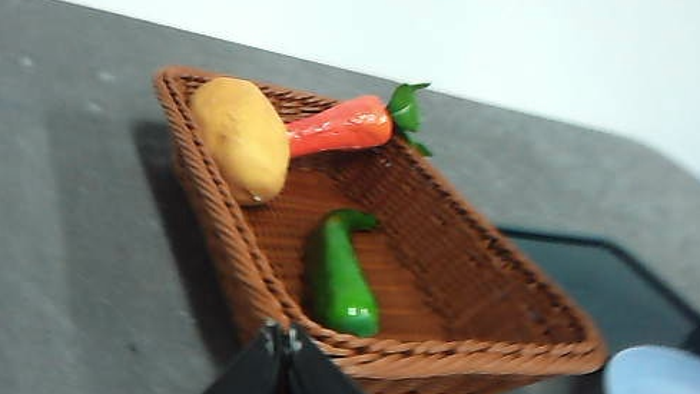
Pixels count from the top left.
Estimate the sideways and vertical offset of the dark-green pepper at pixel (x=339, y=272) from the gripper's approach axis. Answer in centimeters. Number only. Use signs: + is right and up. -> 3.0, -7.6
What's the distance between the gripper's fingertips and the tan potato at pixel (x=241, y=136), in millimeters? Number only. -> 270
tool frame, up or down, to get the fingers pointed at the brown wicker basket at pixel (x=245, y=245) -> down
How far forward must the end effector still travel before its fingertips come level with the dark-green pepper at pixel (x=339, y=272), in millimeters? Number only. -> 193
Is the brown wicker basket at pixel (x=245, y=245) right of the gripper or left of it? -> left
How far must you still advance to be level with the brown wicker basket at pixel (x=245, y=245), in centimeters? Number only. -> 15.5
